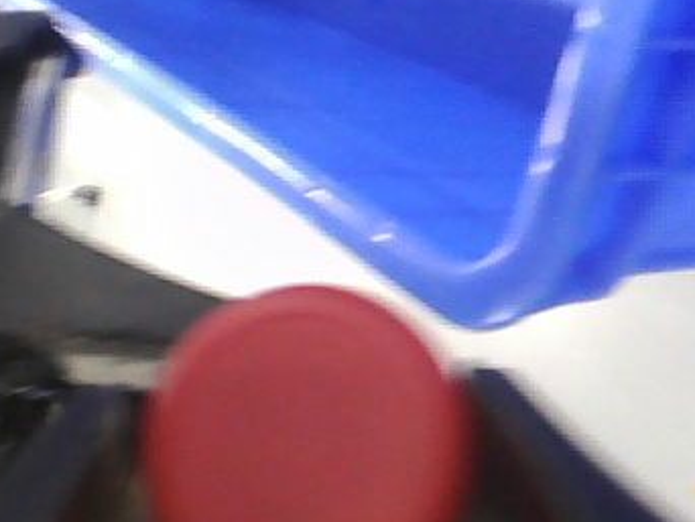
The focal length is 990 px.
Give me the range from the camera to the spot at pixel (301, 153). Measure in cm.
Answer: 27.1 cm
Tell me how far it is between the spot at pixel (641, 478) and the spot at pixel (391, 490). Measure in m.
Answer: 0.263 m
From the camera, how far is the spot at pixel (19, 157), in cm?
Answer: 16.9 cm
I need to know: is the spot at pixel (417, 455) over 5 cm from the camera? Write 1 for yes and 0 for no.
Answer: 1
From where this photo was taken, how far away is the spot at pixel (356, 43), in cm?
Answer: 46.3 cm
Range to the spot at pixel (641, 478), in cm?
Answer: 34.3 cm
